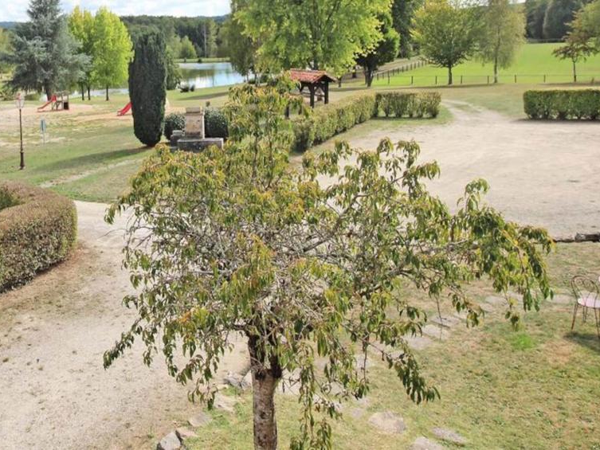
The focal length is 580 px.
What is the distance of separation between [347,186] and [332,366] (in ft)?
4.42

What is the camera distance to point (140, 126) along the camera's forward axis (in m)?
20.8

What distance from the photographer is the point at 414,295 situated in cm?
839

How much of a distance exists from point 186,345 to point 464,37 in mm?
47710

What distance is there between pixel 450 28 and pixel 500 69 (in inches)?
496

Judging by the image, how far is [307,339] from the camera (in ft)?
11.4

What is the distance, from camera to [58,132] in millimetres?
27510

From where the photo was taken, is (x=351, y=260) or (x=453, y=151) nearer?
(x=351, y=260)

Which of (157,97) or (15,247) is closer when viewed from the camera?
(15,247)

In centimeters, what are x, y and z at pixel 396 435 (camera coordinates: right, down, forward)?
(87, 190, 526)

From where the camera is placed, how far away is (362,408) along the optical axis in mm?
5692

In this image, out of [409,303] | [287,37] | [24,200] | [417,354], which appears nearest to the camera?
[417,354]

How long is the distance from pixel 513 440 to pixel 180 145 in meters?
15.0

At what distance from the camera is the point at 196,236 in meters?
3.93

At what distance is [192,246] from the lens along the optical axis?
11.9 ft

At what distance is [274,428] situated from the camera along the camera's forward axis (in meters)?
4.29

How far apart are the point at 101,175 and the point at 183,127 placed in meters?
4.63

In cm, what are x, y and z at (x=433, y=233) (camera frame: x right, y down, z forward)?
(80, 5, 350)

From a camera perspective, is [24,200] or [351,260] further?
[24,200]

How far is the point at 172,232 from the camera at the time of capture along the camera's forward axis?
158 inches

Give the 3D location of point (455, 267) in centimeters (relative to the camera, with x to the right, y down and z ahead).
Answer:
(91, 25, 342)

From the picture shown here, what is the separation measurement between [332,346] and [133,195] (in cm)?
183

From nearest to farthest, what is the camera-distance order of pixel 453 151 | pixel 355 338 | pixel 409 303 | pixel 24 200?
1. pixel 355 338
2. pixel 409 303
3. pixel 24 200
4. pixel 453 151
